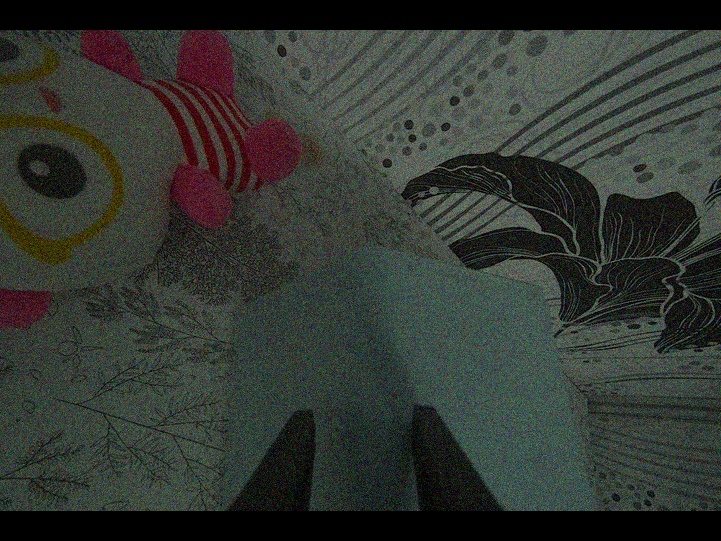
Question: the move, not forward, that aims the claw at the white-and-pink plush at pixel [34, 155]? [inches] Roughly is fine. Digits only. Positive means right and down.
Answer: -5, -3

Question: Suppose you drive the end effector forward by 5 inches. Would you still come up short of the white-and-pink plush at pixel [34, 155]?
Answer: nope

